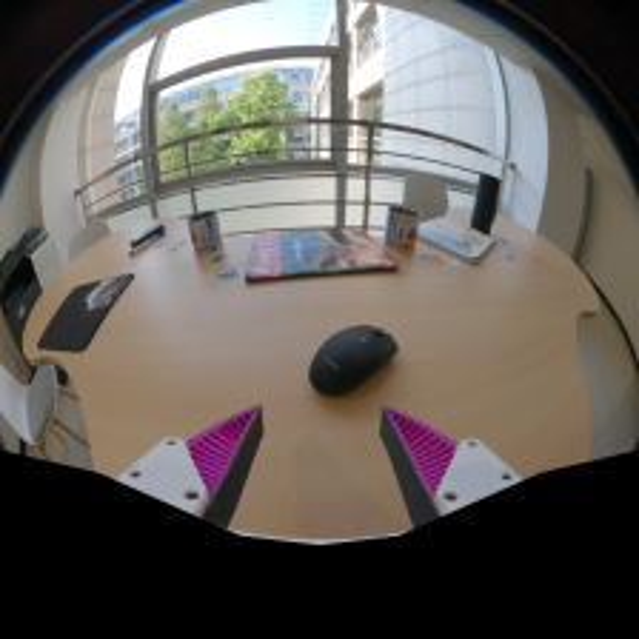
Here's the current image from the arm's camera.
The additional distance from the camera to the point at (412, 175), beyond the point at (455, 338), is 36 inches.
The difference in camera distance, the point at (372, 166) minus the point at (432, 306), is 46 inches.
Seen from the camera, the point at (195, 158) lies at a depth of 54 inches.
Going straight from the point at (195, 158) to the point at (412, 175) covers 59 inches.
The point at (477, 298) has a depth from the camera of 15 inches.
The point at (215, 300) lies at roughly 15 inches from the camera.
